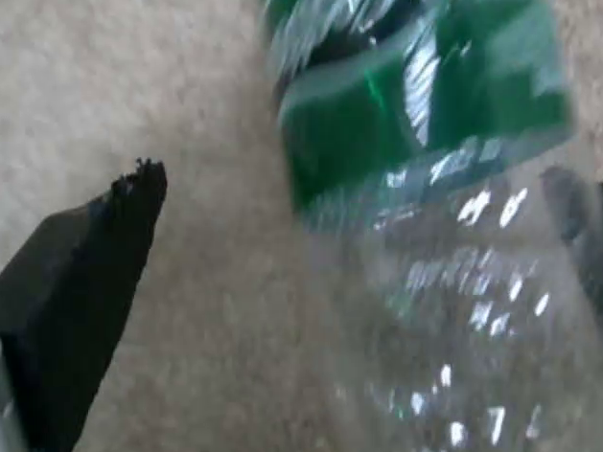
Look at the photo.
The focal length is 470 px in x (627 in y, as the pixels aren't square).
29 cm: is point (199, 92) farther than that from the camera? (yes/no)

No

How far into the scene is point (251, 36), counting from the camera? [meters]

The depth is 0.146 m.

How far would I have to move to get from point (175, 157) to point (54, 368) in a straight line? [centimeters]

About 6.9 cm apart.

